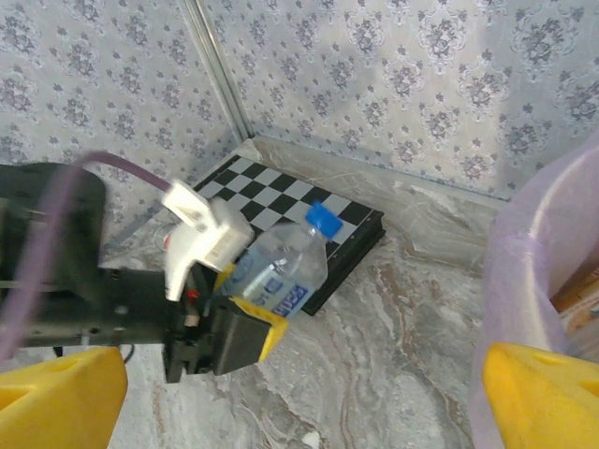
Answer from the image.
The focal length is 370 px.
tool tip to the blue-labelled bottle @ (282, 270): 8 inches
forward distance from the fingertips along the gripper's pointing direction to the blue cap @ (319, 215): 8 inches
remaining stroke from the gripper tips to the bin @ (544, 242): 3 inches
the bin @ (544, 242) offset left or right of the gripper: Right 4 inches
